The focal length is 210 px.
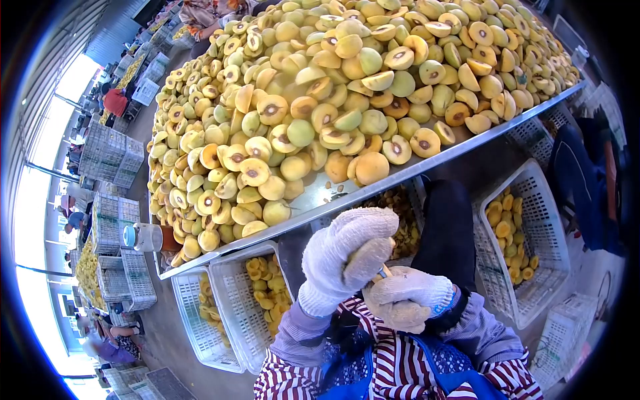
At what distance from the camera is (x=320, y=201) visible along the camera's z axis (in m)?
0.493

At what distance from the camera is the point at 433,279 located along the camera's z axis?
211mm

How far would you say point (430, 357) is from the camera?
19.2 centimetres

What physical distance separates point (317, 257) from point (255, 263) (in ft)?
2.478

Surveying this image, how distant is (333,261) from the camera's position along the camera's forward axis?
0.624ft

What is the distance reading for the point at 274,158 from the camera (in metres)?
0.483

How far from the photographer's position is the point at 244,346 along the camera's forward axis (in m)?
0.646

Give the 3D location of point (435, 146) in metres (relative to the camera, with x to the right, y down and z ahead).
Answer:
(0.254, -0.111, 0.391)

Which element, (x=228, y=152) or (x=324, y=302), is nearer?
(x=324, y=302)

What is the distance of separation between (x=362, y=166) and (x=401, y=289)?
0.289 meters

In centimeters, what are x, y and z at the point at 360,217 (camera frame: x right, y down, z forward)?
(4.0, 2.0, 19.9)

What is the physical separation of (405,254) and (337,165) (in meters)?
0.480

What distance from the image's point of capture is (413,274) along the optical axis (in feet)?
0.671

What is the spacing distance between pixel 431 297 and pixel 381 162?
0.293 meters

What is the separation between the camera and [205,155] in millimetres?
461

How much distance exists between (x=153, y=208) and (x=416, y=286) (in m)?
0.906

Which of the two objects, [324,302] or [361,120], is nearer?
[324,302]

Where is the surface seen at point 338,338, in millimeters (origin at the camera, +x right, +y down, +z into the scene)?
(30, 225, 269)

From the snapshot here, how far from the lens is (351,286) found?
7.41 inches

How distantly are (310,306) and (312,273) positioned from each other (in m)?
0.057
